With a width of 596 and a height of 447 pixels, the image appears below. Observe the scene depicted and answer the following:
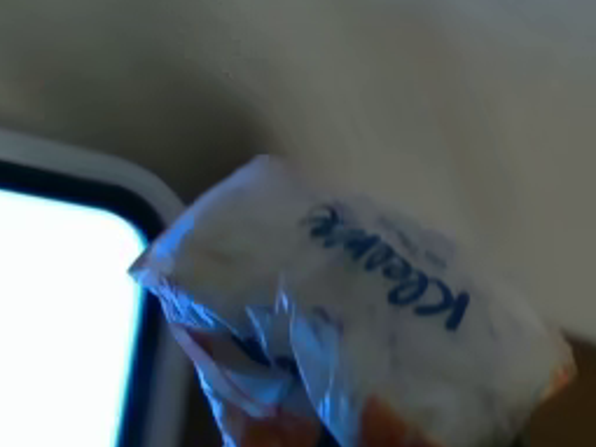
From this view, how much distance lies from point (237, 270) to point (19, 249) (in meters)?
0.084

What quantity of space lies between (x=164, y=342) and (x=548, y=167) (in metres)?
0.146

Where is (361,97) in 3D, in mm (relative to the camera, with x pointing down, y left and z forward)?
(-39, -20, 233)

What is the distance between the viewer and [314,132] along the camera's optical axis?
0.247 m

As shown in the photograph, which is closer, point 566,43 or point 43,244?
point 43,244

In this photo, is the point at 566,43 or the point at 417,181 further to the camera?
the point at 417,181

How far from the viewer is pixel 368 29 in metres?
0.211

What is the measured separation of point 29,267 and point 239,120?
9.7cm

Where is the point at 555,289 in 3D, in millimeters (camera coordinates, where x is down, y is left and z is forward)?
(28, -110, 312)

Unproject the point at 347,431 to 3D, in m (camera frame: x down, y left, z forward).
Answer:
(0.022, -0.005, 0.080)

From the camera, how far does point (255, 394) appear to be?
104 mm

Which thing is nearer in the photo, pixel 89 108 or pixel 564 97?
pixel 564 97

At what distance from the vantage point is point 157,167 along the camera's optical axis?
0.878ft

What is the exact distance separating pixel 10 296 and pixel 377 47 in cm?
11.6

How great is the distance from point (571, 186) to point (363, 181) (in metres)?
0.074

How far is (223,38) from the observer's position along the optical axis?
0.721ft

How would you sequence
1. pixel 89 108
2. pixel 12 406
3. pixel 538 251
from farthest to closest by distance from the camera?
pixel 538 251
pixel 89 108
pixel 12 406

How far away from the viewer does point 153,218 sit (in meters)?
0.182

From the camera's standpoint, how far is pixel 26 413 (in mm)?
159

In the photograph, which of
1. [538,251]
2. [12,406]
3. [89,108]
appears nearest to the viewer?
[12,406]

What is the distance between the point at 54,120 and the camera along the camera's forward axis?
9.99 inches

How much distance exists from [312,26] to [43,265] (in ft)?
0.317

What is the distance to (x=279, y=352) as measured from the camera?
97 mm
